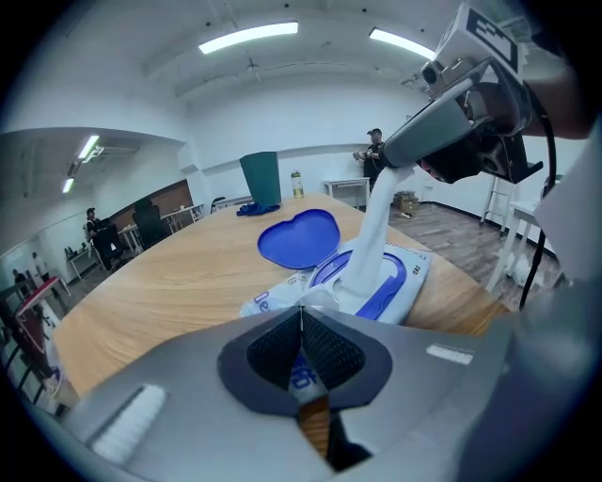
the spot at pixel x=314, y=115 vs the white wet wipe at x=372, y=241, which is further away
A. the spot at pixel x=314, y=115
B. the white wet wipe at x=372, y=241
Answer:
A
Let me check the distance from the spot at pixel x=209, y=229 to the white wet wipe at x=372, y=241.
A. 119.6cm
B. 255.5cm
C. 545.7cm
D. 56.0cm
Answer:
D
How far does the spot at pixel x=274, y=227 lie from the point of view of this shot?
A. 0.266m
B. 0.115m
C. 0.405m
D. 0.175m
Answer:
D
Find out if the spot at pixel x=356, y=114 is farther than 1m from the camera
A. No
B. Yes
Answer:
B
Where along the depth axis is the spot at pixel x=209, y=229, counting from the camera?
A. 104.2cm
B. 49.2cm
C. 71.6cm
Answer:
B
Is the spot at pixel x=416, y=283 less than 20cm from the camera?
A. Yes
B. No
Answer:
A
